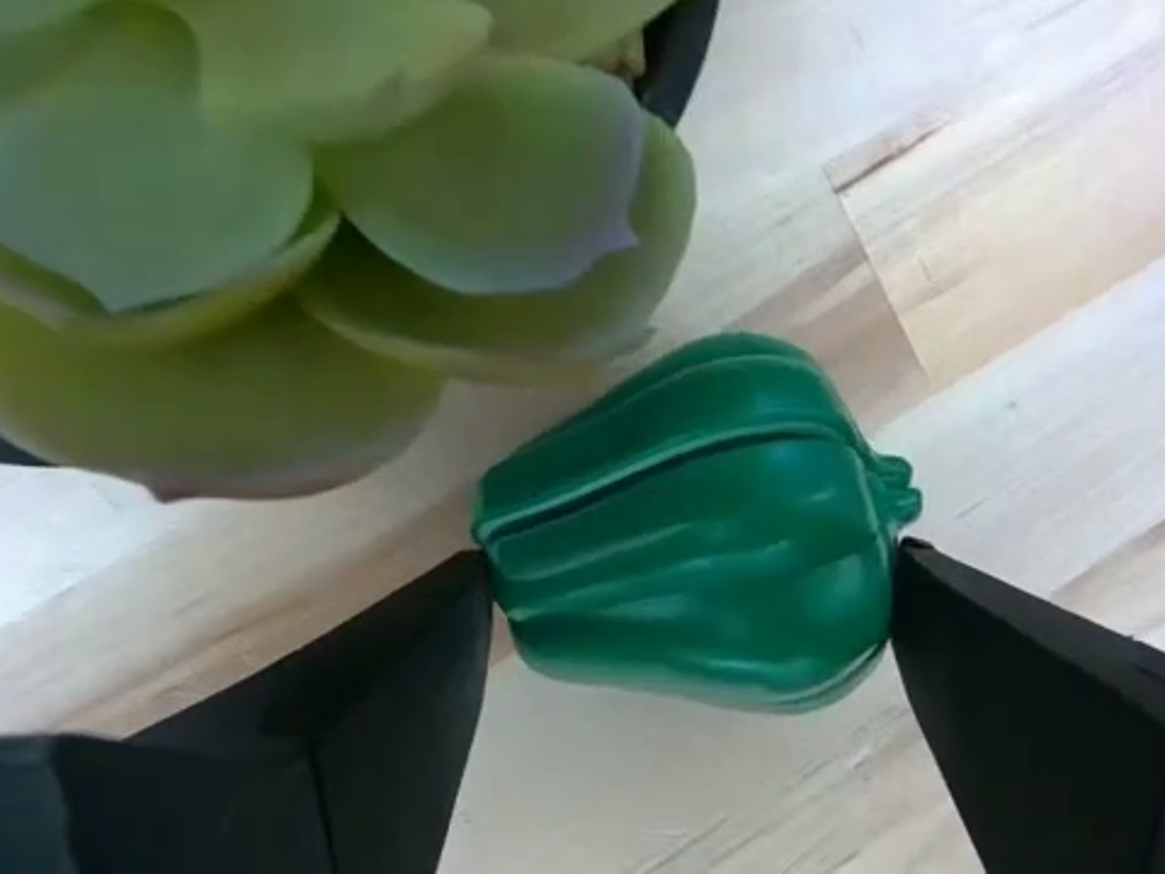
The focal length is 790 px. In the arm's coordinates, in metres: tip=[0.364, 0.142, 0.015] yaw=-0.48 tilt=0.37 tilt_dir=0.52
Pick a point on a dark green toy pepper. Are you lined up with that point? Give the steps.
Dark green toy pepper: pixel (705, 525)
Going straight down, the gripper lands at: (684, 582)
Gap right in the picture ≈ -0.003 m
Gap up in the picture ≈ 0.011 m
Picture right, in the arm's axes = (cos(yaw), sin(yaw)) = (cos(-0.48), sin(-0.48)) = (0.887, -0.462)
Picture up, in the arm's axes = (-sin(yaw), cos(yaw)) = (0.462, 0.887)
Move = gap right * picture right + gap up * picture up = -0.003 * (0.887, -0.462) + 0.011 * (0.462, 0.887) = (0.002, 0.011) m
New position = tip + move = (0.364, 0.142) + (0.002, 0.011) = (0.366, 0.153) m
Length of the move = sqrt(0.002^2 + 0.011^2) = 0.011 m
Lined up (within 0.02 m)? 0.011 < 0.02, so yes
